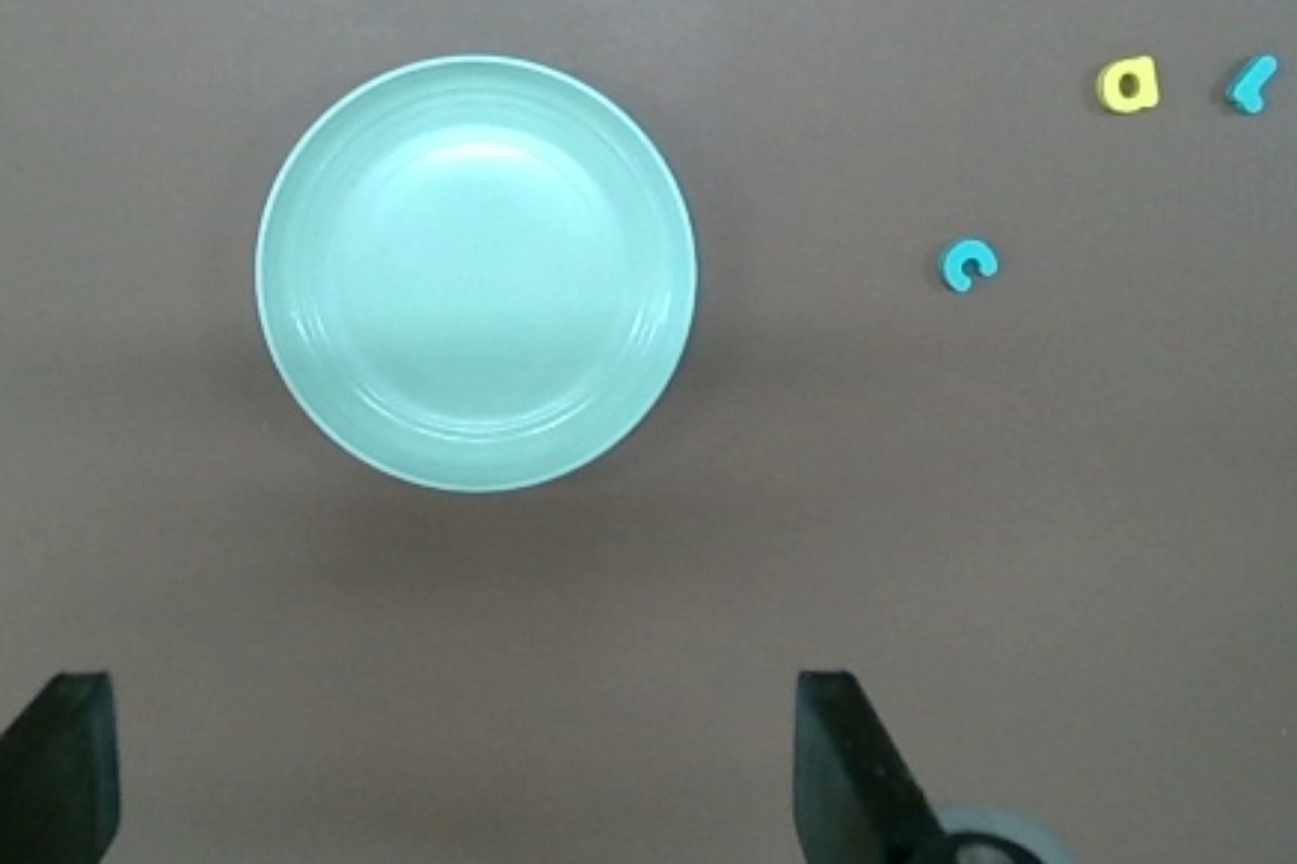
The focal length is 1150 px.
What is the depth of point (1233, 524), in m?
0.56
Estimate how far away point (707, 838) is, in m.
0.57
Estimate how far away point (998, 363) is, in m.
0.55
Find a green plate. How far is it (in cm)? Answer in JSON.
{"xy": [473, 233], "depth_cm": 53.5}
